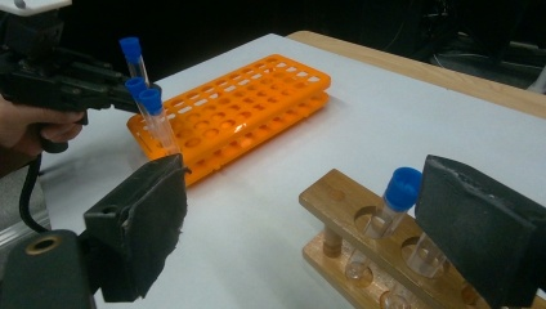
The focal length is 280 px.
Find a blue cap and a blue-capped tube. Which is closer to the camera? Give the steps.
Blue cap: at (404, 183), depth: about 13.3 cm
Blue-capped tube: at (160, 129), depth: about 26.0 cm
Depths: 13.3 < 26.0
Answer: blue cap
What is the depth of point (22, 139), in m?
0.28
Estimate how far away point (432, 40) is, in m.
1.66
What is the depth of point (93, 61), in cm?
29.2
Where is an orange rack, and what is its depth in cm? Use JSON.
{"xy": [233, 112], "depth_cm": 33.7}
